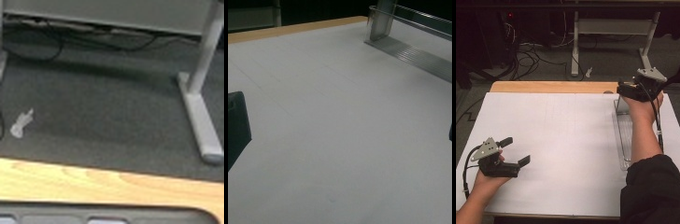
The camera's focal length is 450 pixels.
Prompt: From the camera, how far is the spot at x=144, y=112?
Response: 1.68 meters.

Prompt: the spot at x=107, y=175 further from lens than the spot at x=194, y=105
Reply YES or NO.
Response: NO.

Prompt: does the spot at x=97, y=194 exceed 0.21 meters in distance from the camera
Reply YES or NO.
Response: YES.

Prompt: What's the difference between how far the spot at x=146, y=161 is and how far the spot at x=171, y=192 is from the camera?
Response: 1.09 meters.

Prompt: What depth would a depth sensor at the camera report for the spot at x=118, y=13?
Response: 1.64 meters.

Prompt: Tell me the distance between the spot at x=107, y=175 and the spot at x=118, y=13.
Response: 1.32 meters.

